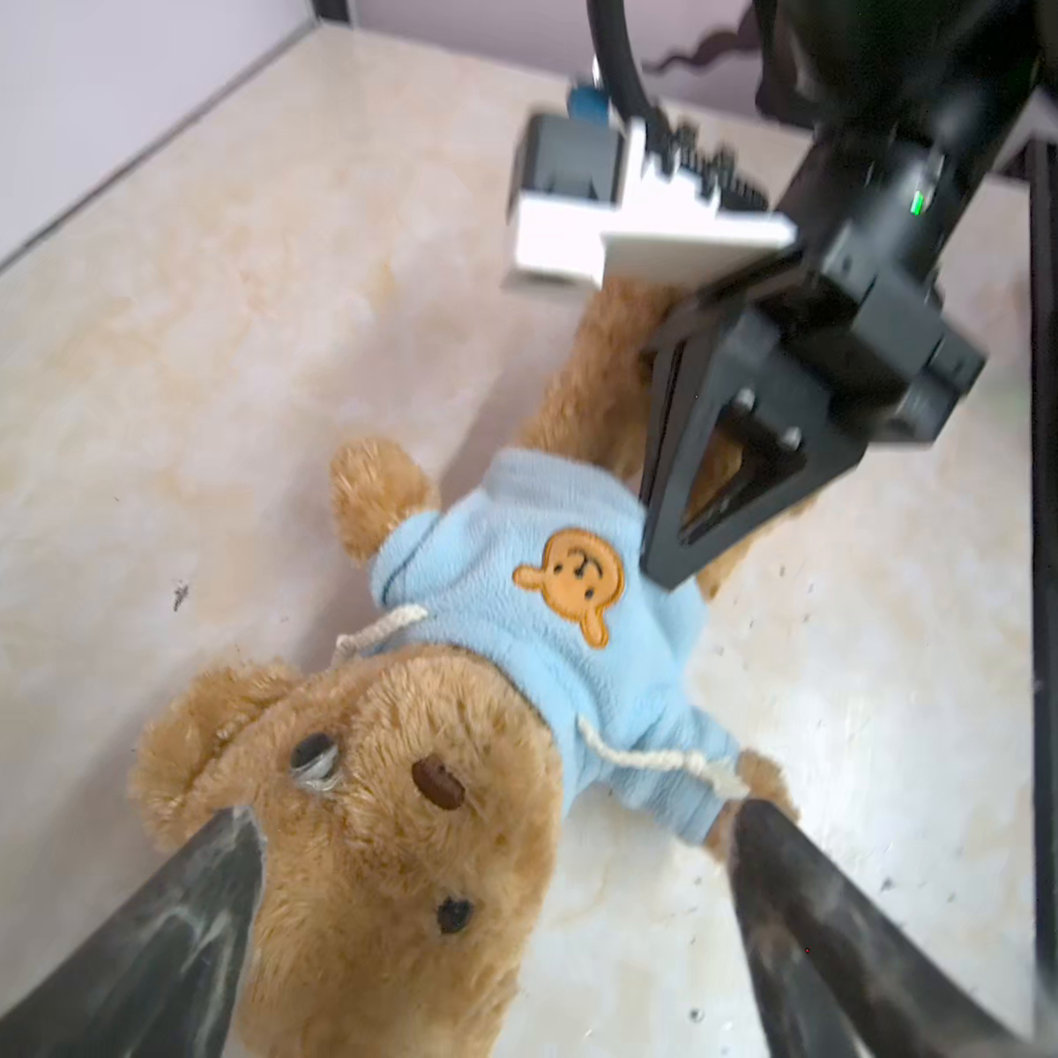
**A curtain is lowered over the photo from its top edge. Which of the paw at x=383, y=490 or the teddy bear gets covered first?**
The paw.

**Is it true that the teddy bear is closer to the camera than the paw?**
Yes.

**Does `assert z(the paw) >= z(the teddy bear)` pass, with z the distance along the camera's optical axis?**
Yes.

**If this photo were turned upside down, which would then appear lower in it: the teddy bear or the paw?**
The paw.

